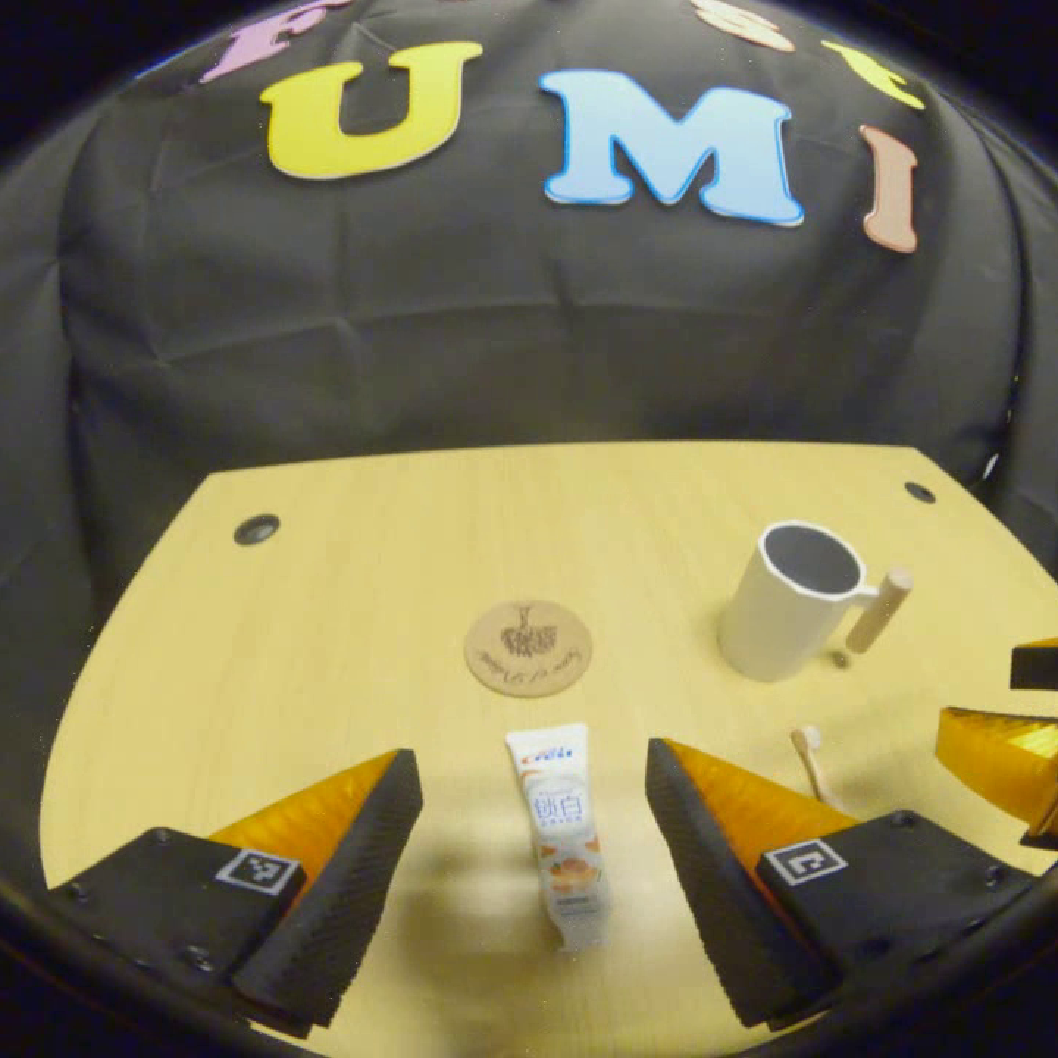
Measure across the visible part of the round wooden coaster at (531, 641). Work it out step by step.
Physical span ≈ 10.1 cm
Edges: (465, 648), (589, 648)
Span in pixels = 589 - 465 = 124 px
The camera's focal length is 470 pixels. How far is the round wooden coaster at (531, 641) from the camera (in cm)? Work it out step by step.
Depth = focal length × physical span / span in pixels = 470 × 10.1 / 124 = 38.3 cm
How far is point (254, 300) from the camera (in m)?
0.57
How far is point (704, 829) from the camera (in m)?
0.09
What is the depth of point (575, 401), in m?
0.75
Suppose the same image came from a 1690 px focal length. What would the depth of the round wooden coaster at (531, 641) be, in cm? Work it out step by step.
Depth = focal length × physical span / span in pixels = 1690 × 10.1 / 124 = 137.7 cm
